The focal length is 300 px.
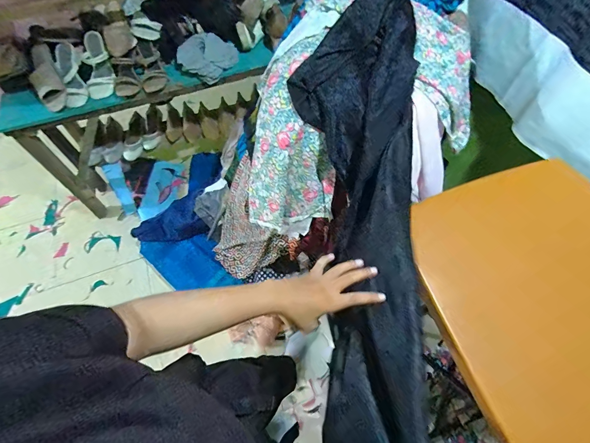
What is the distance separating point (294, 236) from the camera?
39.58 inches

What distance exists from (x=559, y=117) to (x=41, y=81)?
1.499 m

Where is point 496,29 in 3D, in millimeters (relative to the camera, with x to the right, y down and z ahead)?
(618, -587, 933)

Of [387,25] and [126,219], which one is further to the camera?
[126,219]

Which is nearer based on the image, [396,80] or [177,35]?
[396,80]

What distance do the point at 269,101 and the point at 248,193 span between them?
297 millimetres

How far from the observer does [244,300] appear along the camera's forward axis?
41.9 centimetres

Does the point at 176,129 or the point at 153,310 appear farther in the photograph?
the point at 176,129

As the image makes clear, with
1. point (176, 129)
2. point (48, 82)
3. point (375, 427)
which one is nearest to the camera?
point (375, 427)

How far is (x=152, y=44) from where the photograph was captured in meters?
1.064

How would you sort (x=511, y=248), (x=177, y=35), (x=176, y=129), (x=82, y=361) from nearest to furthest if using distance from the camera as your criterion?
1. (x=82, y=361)
2. (x=511, y=248)
3. (x=177, y=35)
4. (x=176, y=129)

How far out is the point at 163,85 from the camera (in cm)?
108.8

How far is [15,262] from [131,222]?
53.6cm

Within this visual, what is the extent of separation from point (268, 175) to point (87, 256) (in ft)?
3.532

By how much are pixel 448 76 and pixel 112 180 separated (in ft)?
5.205

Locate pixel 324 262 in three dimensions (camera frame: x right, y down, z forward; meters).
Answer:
(0.047, 0.065, 0.478)

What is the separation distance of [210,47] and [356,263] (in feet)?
3.201

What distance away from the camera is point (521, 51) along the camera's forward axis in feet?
2.870

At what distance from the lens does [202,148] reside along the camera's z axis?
5.502ft

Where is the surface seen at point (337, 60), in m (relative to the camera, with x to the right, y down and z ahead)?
(0.103, -0.393, 0.747)

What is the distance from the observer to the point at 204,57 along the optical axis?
3.420 feet

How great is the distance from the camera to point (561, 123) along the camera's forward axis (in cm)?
81.6

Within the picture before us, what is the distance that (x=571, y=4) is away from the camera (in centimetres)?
73.0
